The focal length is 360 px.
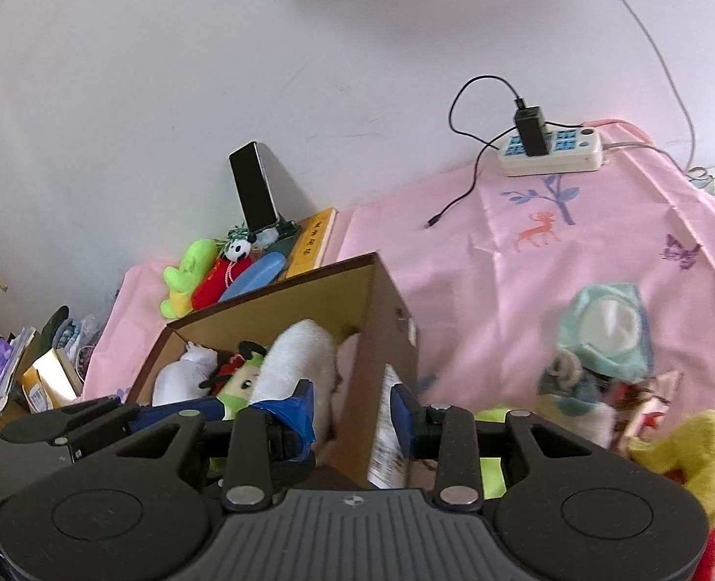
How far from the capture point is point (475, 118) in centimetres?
54.8

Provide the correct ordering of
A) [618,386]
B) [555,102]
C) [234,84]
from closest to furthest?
[618,386], [555,102], [234,84]

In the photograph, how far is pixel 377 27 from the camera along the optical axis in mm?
467

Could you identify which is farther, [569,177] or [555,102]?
[555,102]

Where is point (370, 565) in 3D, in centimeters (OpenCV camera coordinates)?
(0.2, 3.6, 3.8)

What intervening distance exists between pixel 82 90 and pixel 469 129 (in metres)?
0.826

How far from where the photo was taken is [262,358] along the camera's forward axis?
384 mm

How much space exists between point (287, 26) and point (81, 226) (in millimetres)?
796

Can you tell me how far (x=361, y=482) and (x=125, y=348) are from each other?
729 millimetres

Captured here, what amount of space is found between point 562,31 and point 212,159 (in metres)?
0.691

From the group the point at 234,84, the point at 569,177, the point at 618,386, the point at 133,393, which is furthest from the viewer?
the point at 234,84

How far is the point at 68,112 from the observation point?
1.907ft

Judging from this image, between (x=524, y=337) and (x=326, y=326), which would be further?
(x=326, y=326)

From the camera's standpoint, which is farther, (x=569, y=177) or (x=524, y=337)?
(x=569, y=177)

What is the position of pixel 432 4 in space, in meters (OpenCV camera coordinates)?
(0.117, -0.444, 0.428)

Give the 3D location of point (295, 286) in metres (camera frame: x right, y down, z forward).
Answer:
(-0.065, -0.004, 0.378)

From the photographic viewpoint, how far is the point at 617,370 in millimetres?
220

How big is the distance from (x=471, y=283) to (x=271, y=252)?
1.203 feet

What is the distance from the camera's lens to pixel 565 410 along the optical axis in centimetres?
19.5

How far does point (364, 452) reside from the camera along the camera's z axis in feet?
0.714

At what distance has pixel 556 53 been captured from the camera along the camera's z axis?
436mm

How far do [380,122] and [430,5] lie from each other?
0.227m

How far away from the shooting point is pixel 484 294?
37.4 cm
